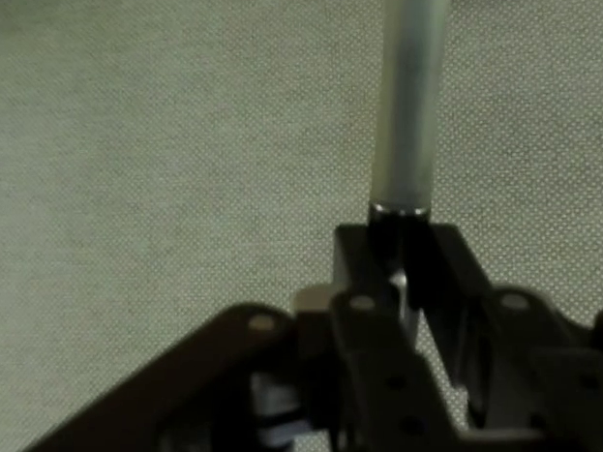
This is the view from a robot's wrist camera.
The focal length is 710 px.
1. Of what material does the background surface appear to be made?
It appears to be made of woven fabric.
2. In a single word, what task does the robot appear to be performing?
Grasping
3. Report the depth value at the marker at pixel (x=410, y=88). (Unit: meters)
Around 0.150 m.
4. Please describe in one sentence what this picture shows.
A dark mechanical gripper is positioned around the end of a slender, pale, translucent object with a dark tip, above a greyish-green woven surface.
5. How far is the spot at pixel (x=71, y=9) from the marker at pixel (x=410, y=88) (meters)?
About 0.313 m apart.
